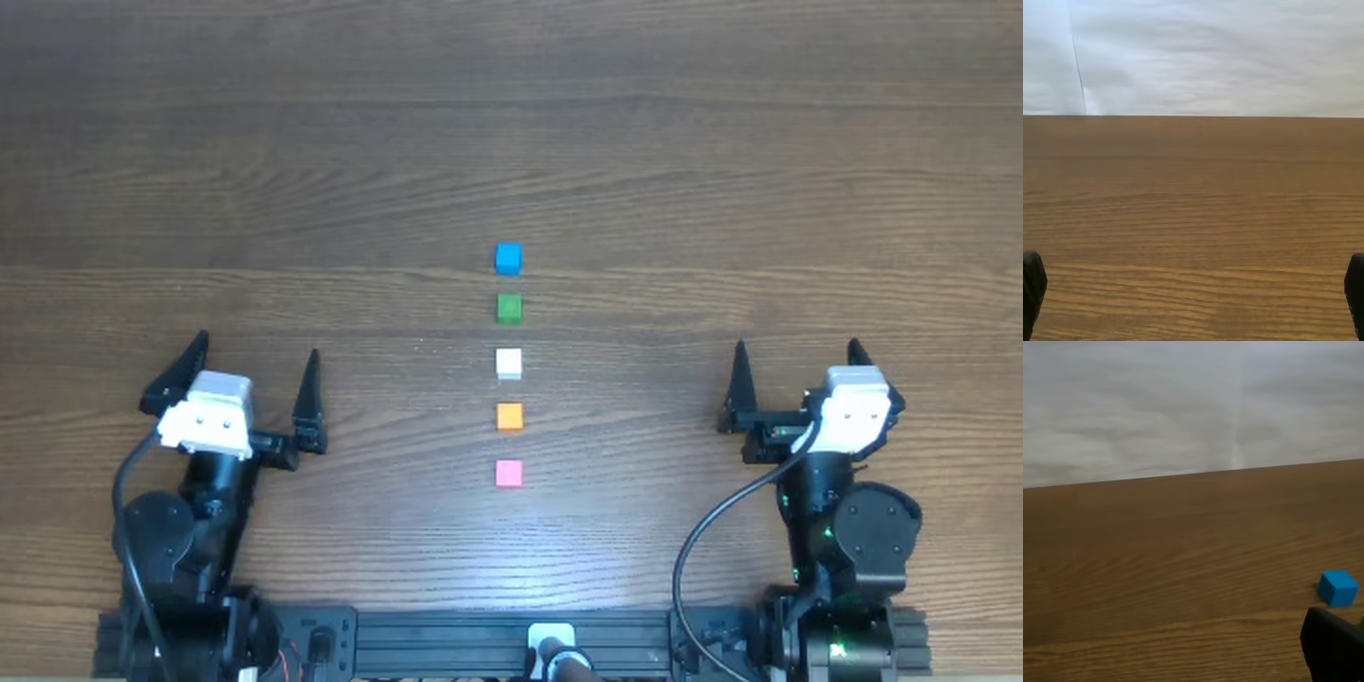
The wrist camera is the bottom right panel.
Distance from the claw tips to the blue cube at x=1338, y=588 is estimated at 29.4cm.
